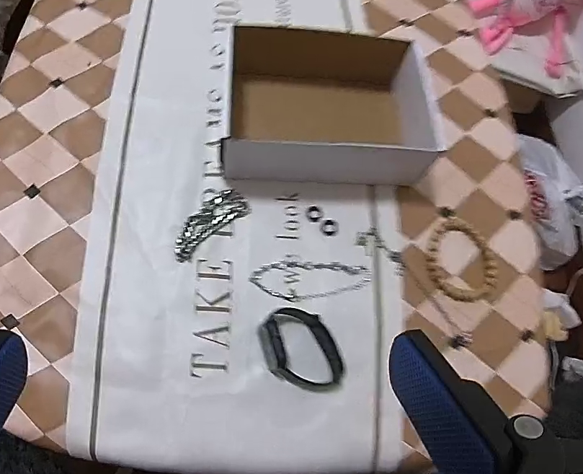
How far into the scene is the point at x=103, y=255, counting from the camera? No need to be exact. Somewhere near 14 inches.
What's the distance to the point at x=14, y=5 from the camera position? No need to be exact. The depth is 18 inches.
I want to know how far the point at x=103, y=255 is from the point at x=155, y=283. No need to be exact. Roughly 2 inches in a straight line.
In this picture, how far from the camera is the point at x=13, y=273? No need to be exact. 13 inches from the camera.
